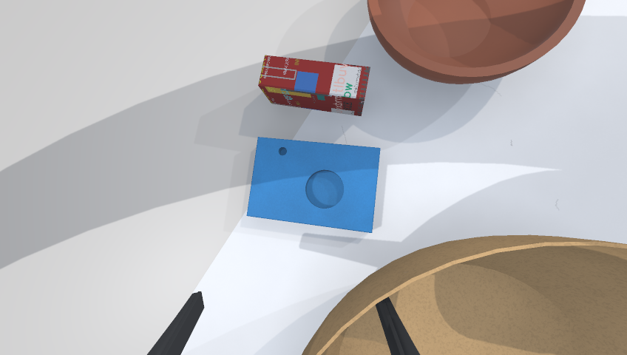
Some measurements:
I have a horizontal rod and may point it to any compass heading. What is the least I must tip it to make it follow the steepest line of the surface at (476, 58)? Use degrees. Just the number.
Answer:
30
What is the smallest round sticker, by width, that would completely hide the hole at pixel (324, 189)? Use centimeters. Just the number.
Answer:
2.4
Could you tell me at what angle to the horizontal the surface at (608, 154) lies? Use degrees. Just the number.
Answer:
0
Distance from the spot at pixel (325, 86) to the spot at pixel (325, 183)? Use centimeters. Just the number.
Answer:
5.8
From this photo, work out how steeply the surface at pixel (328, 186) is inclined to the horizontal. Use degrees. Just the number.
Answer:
0
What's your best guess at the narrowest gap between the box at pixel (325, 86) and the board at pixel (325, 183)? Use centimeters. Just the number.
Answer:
2.2
